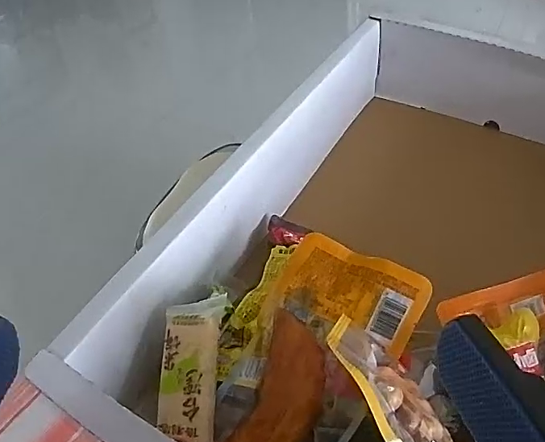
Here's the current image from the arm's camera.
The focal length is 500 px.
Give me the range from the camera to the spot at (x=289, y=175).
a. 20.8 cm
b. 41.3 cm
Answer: b. 41.3 cm
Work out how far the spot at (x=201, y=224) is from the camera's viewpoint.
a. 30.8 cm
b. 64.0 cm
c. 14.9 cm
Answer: a. 30.8 cm
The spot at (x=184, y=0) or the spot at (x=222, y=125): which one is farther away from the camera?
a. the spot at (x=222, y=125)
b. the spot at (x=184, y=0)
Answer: b. the spot at (x=184, y=0)
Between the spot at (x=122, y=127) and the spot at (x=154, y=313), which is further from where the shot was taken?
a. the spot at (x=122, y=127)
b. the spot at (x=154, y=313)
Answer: a. the spot at (x=122, y=127)
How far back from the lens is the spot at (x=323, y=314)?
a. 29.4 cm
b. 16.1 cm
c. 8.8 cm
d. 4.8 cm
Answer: a. 29.4 cm
